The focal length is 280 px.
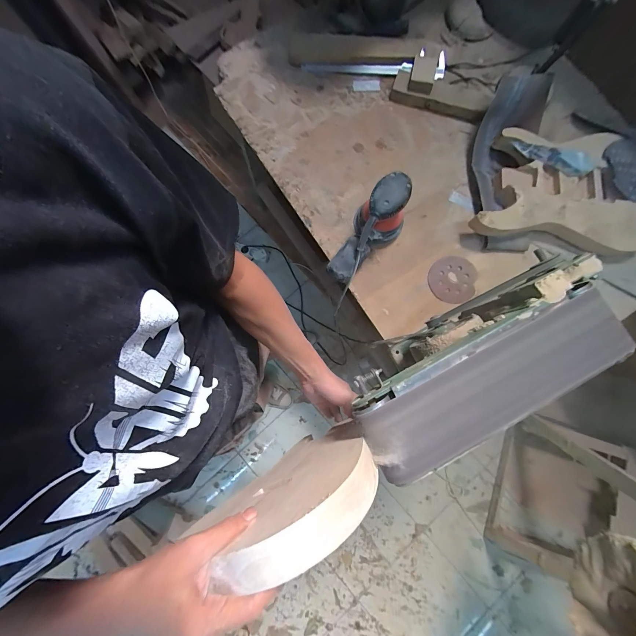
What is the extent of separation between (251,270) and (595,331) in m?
0.490

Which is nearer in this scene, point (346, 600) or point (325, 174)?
point (325, 174)

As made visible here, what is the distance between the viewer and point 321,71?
0.749 metres

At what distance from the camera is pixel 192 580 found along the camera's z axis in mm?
256

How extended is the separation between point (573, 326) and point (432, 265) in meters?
0.340

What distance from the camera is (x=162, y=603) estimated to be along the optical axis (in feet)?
0.806

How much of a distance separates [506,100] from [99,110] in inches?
33.57

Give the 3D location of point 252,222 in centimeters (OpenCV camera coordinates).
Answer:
(-32.5, -47.6, 139.5)

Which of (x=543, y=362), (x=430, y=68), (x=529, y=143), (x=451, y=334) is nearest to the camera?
(x=543, y=362)

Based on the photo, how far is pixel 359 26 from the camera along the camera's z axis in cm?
72.3

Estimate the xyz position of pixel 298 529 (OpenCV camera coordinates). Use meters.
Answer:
(-0.017, 0.186, 0.248)

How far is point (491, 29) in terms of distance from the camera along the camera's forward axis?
0.764 m

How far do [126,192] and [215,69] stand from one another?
3.993 ft

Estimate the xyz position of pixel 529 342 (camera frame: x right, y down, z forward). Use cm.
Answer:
(30.0, 3.4, 39.7)

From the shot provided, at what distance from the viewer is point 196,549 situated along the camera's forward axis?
270 mm

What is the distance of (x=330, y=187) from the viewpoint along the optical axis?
0.720 meters

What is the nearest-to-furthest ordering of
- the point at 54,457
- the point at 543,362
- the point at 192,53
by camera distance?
the point at 54,457
the point at 543,362
the point at 192,53

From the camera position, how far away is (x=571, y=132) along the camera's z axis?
76.3cm

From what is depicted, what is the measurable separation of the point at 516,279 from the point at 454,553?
51.23 inches

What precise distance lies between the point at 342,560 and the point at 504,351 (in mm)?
1320

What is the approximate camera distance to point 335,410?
0.584 metres

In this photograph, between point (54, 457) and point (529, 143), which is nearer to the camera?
point (54, 457)

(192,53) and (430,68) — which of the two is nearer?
(430,68)
